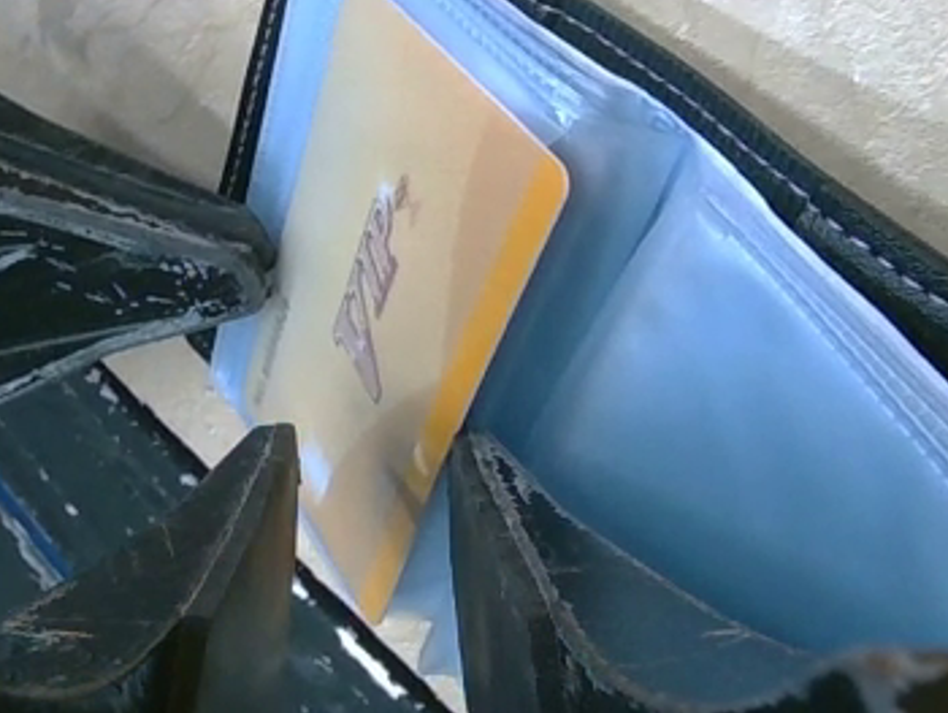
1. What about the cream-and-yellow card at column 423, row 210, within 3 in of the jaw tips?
yes
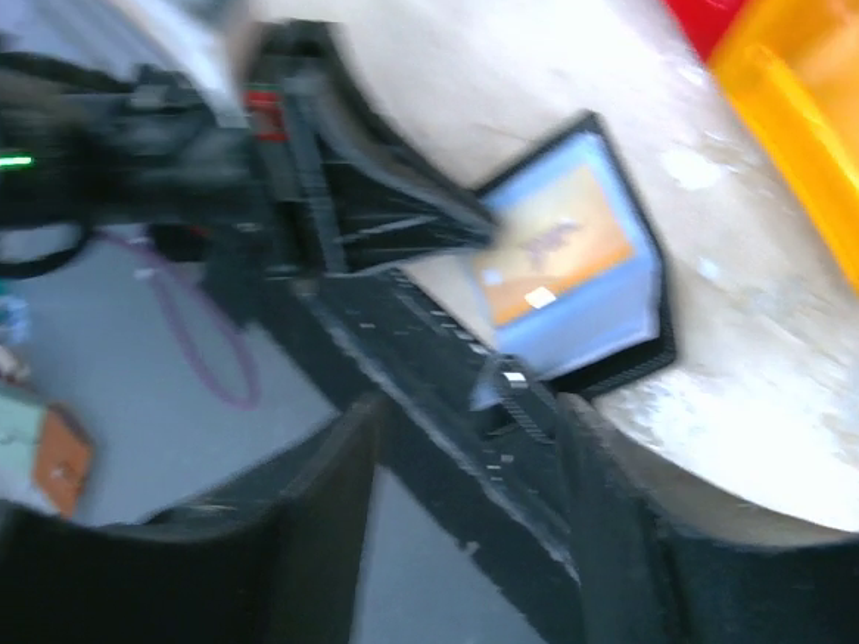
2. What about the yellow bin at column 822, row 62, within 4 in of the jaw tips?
no
